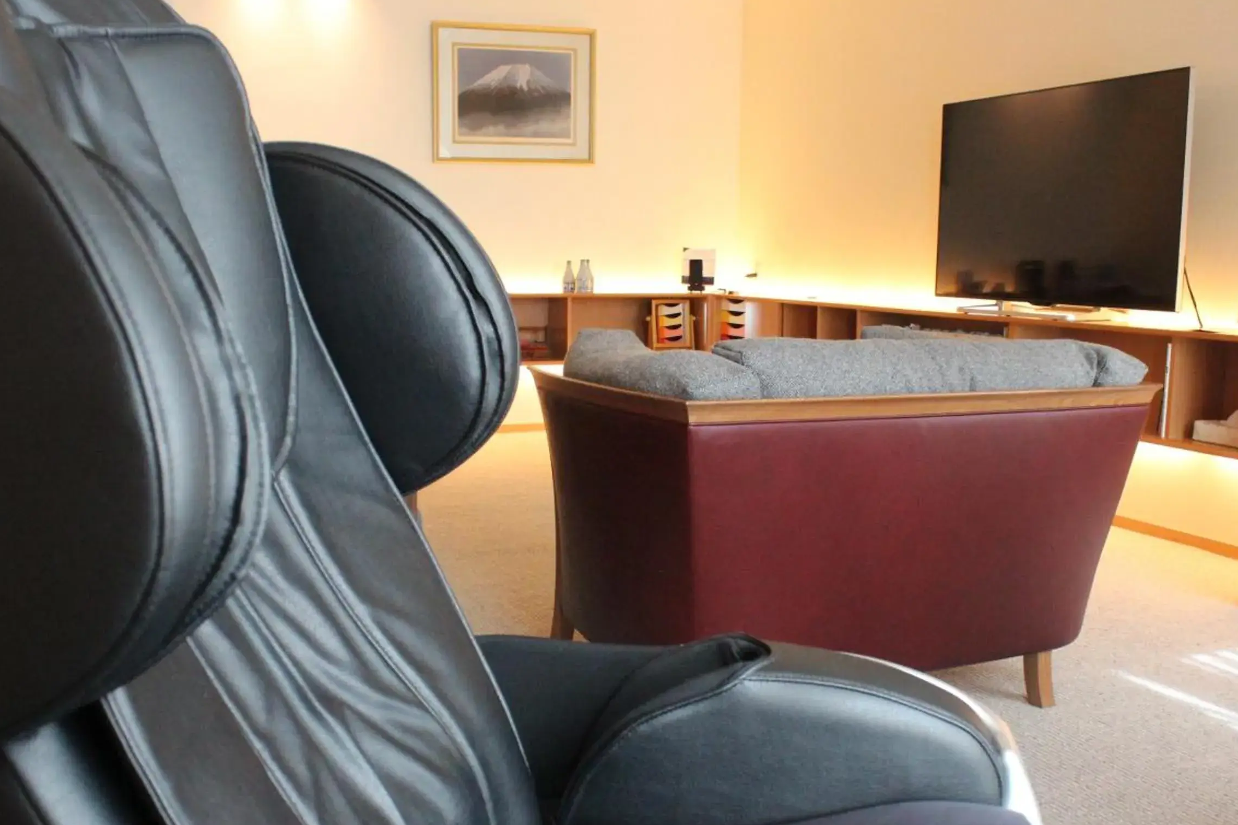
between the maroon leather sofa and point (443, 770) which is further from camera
Of the maroon leather sofa and point (443, 770), the more remote from the camera is the maroon leather sofa.

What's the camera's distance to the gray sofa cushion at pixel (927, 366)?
The gray sofa cushion at pixel (927, 366) lies at roughly 4.3 meters from the camera.

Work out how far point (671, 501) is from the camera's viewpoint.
The camera depth at point (671, 501) is 4.1 meters.

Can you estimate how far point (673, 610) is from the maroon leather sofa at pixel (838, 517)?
The 3D distance between the maroon leather sofa at pixel (838, 517) and point (673, 610) comes to 0.4 meters.

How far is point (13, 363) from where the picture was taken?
Measured from the camera, point (13, 363) is 1.9 meters away.

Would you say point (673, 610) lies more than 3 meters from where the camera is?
yes

